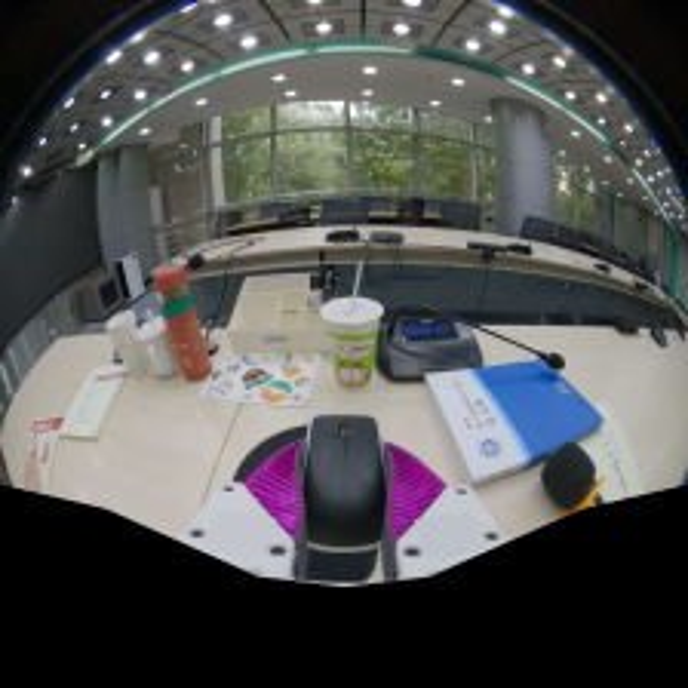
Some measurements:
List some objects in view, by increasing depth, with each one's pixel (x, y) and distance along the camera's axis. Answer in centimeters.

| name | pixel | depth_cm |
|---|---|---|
| blue and white book | [502, 419] | 32.6 |
| green and white cup | [351, 327] | 36.4 |
| red bottle | [170, 287] | 37.4 |
| black conference microphone | [554, 360] | 38.2 |
| black foam microphone cover | [554, 360] | 38.2 |
| white bottle | [161, 357] | 44.2 |
| black foam microphone cover | [198, 259] | 46.9 |
| colorful sticker sheet | [259, 379] | 47.5 |
| beige storage box | [271, 314] | 55.3 |

